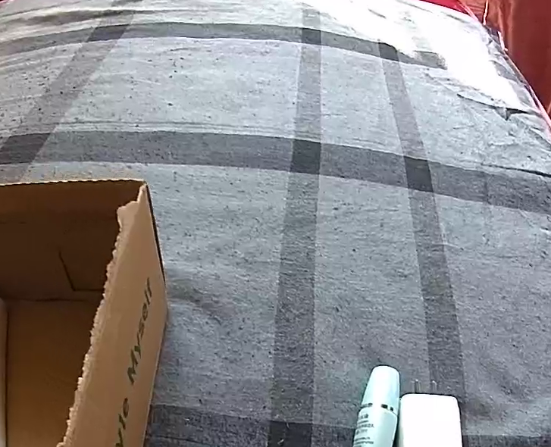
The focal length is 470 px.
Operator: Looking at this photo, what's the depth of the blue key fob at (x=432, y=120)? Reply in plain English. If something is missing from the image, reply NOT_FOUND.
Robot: NOT_FOUND
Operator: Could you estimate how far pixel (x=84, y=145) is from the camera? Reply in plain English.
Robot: About 0.467 metres from the camera.
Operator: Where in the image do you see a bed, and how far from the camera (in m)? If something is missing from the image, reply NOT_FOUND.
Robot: (x=377, y=216), 0.421 metres
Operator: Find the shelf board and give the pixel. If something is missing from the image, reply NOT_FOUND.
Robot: NOT_FOUND
